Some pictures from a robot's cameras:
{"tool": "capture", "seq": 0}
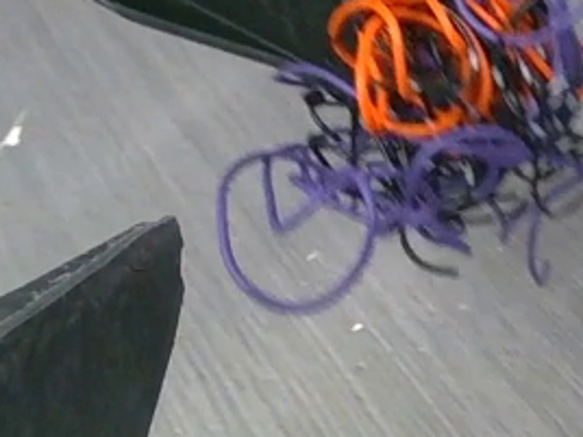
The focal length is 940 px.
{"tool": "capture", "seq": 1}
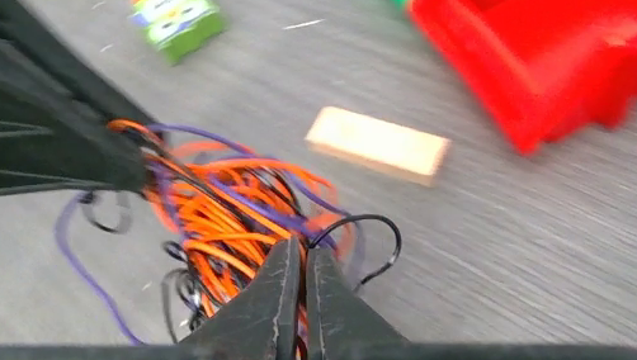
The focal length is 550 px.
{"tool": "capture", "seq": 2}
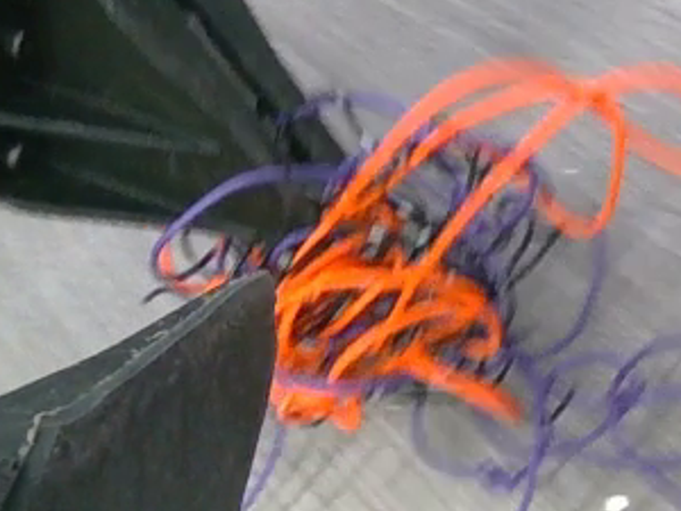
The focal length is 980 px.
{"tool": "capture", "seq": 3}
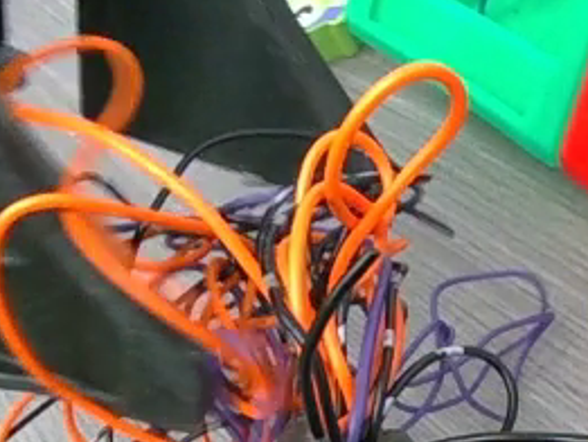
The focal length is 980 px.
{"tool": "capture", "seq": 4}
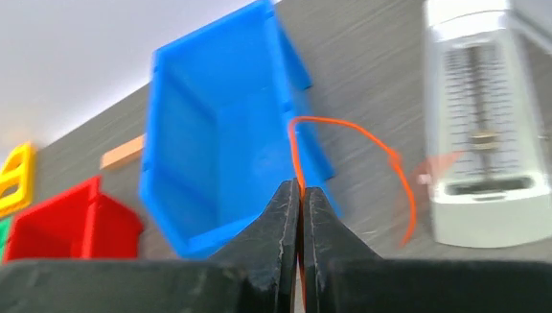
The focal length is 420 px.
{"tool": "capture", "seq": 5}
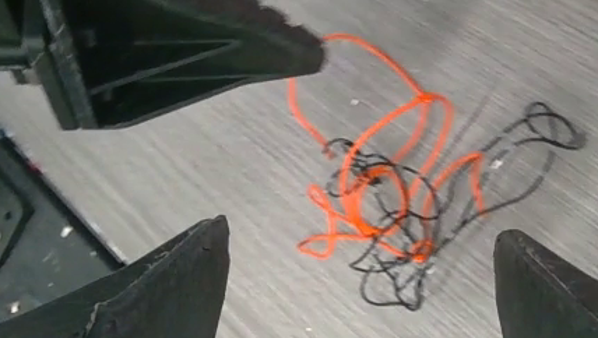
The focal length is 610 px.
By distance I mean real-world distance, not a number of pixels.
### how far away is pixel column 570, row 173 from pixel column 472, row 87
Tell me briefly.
Approximately 2.4 inches.

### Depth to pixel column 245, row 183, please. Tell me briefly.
It's about 13.9 inches away.

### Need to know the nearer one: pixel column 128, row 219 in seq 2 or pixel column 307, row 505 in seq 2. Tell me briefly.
Pixel column 128, row 219 in seq 2, it seems.

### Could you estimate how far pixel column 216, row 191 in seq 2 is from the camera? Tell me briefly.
It's about 9.1 inches away.

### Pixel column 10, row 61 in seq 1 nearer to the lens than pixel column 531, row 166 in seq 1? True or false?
true

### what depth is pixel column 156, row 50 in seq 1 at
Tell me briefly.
Around 16.0 inches.

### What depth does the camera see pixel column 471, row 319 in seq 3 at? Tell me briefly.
Depth: 12.1 inches.

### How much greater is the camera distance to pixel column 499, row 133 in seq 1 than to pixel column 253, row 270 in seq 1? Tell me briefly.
Just about 5.7 inches.

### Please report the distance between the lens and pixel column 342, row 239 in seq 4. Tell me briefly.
The depth is 3.7 inches.

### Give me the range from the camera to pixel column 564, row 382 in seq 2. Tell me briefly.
Roughly 10.1 inches.

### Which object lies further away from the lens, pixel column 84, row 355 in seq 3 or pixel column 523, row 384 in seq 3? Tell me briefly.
The farther one is pixel column 523, row 384 in seq 3.

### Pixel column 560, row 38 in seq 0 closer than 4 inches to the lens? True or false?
false

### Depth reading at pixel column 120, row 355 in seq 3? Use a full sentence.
The camera is 5.9 inches from pixel column 120, row 355 in seq 3.

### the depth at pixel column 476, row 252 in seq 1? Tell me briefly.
10.7 inches, roughly.

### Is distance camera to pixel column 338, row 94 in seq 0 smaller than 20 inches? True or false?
true

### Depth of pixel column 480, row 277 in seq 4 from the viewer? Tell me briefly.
I'd estimate 1.3 inches.

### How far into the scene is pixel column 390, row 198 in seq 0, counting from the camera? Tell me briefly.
Maybe 7.8 inches.

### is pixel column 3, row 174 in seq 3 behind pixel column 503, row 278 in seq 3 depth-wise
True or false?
false

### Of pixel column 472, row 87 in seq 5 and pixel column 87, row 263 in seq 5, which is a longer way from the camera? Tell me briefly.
It's pixel column 87, row 263 in seq 5.

